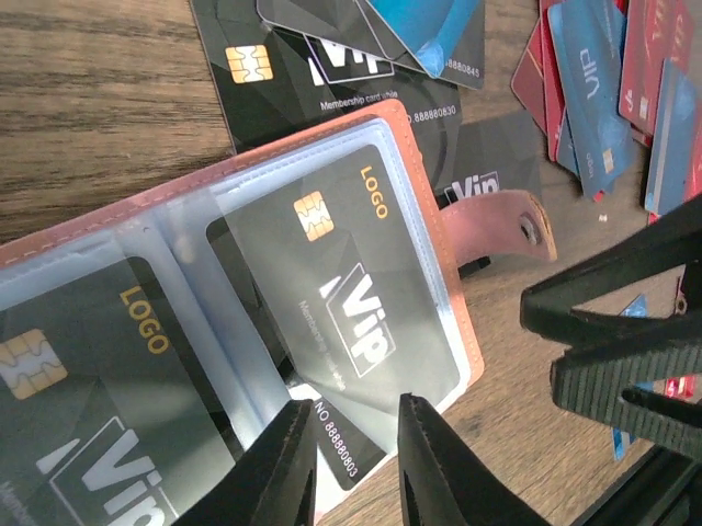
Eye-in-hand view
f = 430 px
Operator: Suppose a fan blew on the red VIP card near (x=528, y=81) from the side that faces the centre of the picture. Which way would it get pushed, right or left?
Robot: right
Operator: Suppose this picture is shown in a mirrored, selfie-style preview. Does the blue card near (x=674, y=137) appear on the left or right side of the black VIP card near (x=283, y=82)?
Robot: left
Operator: If an ultrasonic sensor beside the lens pinged both, which echo would return last: the red VIP card near (x=528, y=81) or the blue card near (x=674, y=137)?
Robot: the blue card
Operator: From the camera's view, does putting your hand on the left side of the blue card near (x=674, y=137) and pushing move the blue card near (x=674, y=137) toward the red VIP card near (x=528, y=81)?
Robot: no
